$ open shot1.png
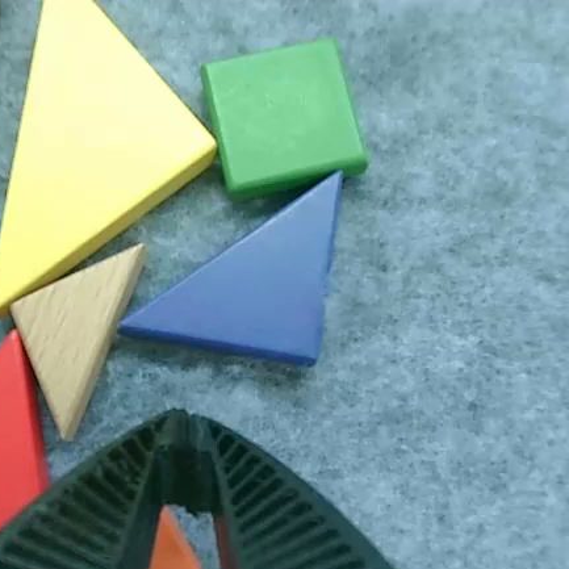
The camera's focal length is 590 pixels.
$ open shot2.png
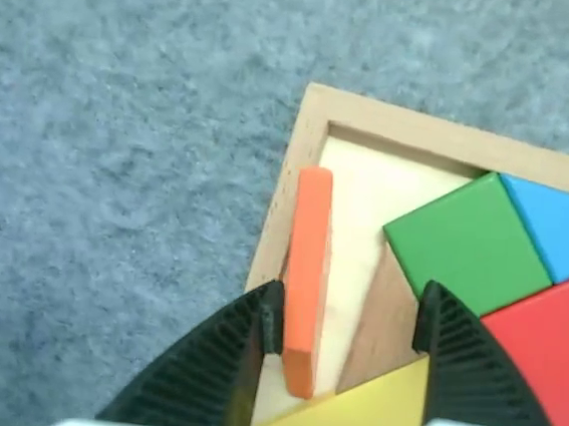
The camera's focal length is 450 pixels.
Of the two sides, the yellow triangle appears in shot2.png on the right.
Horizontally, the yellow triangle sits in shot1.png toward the left.
